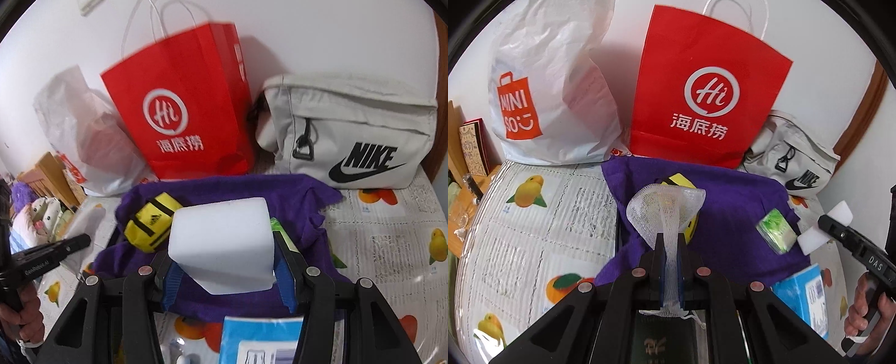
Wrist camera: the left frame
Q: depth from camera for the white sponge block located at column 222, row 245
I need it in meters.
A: I'd estimate 0.087 m.
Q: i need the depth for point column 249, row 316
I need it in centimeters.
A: About 15.2 cm.
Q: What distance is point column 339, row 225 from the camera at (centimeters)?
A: Point column 339, row 225 sits about 23.4 cm away.
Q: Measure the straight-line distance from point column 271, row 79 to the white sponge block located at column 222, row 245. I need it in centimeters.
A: I'd say 24.4 cm.
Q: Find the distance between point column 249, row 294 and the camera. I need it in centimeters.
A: Around 19.4 cm.
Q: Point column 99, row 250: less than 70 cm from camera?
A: yes
